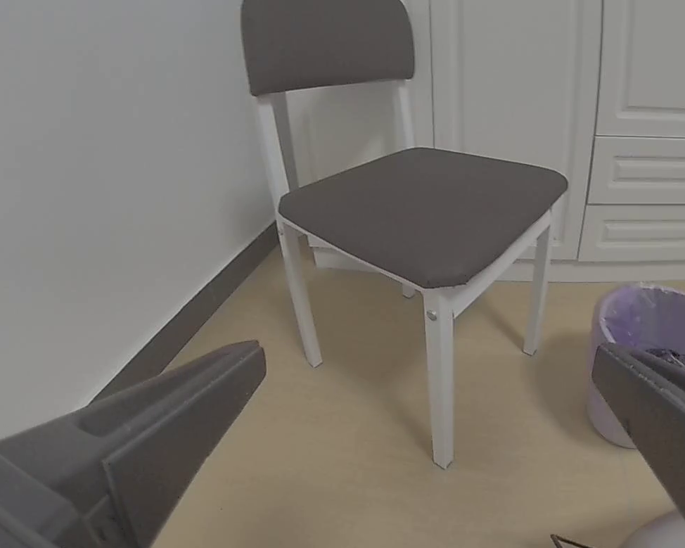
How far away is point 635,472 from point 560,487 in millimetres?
142

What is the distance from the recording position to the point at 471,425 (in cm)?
68.1

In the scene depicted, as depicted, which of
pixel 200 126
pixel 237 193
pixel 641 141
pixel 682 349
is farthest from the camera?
pixel 237 193

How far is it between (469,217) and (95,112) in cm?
73.9

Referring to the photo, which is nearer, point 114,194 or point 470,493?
point 470,493

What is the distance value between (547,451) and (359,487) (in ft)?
1.100

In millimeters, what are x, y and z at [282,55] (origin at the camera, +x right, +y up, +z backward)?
(-110, 337, -517)

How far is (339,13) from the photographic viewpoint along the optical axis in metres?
0.547

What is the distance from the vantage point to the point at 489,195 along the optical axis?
1.660ft

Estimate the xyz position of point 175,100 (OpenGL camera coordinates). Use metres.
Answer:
(-0.436, 0.402, -0.824)

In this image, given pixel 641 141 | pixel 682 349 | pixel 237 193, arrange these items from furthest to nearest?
pixel 237 193 > pixel 641 141 > pixel 682 349

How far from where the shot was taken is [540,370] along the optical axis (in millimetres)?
738

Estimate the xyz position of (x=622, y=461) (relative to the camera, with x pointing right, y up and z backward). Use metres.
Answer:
(0.464, -0.375, -0.523)

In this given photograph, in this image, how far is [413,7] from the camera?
66.0 cm

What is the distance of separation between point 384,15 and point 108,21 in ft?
1.921

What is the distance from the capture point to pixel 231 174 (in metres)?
1.083

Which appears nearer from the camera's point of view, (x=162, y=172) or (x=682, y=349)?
(x=682, y=349)

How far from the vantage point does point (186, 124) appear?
876 mm

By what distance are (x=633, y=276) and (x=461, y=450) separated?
0.719 metres

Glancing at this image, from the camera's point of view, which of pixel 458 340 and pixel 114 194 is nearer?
pixel 114 194

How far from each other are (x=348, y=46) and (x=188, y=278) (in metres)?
0.718

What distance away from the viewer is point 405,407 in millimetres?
748

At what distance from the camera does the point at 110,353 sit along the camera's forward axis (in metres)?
0.776
